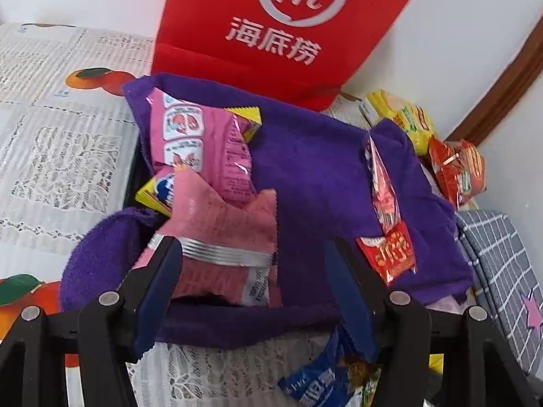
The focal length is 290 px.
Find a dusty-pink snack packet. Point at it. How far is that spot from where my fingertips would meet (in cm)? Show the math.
Where the fingertips would meet: pixel (253, 243), depth ≈ 13.1 cm
Dusty-pink snack packet: pixel (190, 134), depth ≈ 17.3 cm
Ahead = object depth - fingertip depth = 17.3 - 13.1 = 4.2 cm
Right of the fingertips ≈ -3.9 cm
Down from the fingertips ≈ -5.6 cm
Distance = sqrt(ahead^2 + right^2 + down^2) = sqrt(4.2^2 + (-3.9)^2 + (-5.6)^2) = 8.0 cm
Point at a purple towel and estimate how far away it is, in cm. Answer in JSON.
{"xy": [309, 155], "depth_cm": 30.1}
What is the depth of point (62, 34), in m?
0.28
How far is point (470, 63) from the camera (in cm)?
44.1
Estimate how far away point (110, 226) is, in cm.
13.7
